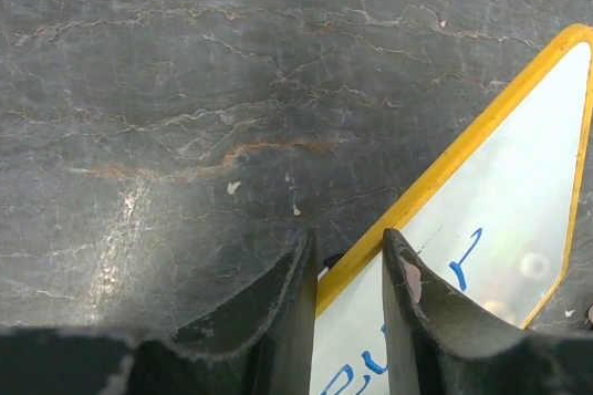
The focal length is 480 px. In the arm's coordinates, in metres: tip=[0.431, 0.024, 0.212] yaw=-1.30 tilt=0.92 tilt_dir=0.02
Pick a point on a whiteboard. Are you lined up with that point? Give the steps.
Whiteboard: at (482, 216)
Where the gripper would land if lowered vertically: (348, 239)
Error right in the picture ≈ 0.067 m
Error up in the picture ≈ 0.004 m
Picture right, in the arm's axes = (cos(yaw), sin(yaw)) = (cos(-1.30), sin(-1.30)) = (0.267, -0.964)
Picture up, in the arm's axes = (-sin(yaw), cos(yaw)) = (0.964, 0.267)
Move = error right × picture right + error up × picture up = 0.067 × (0.267, -0.964) + 0.004 × (0.964, 0.267) = (0.022, -0.064) m
Target = tip + move = (0.431, 0.024) + (0.022, -0.064) = (0.453, -0.040) m
Distance to move = √(0.022² + (-0.064)²) = 0.068 m
Lined up (within 0.02 m)? 0.068 ≥ 0.02, so no
